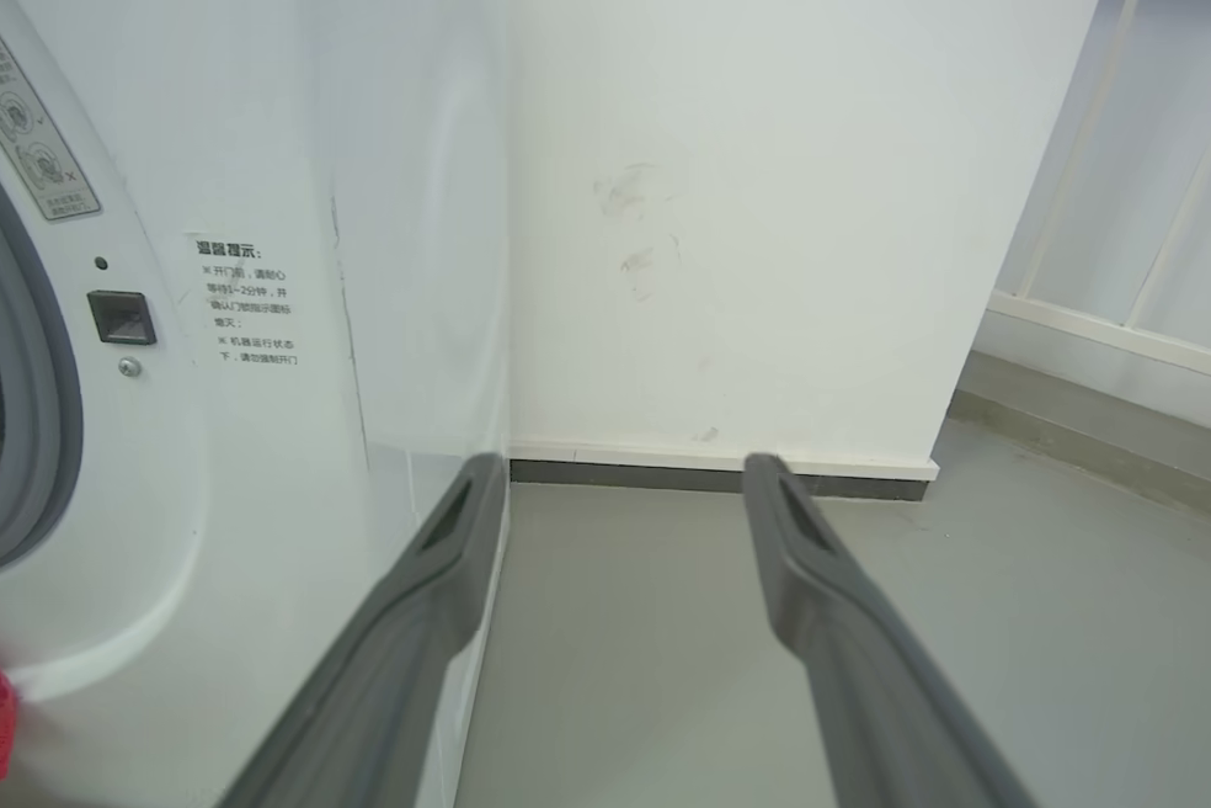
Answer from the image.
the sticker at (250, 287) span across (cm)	3.5
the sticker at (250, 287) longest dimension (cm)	4.9
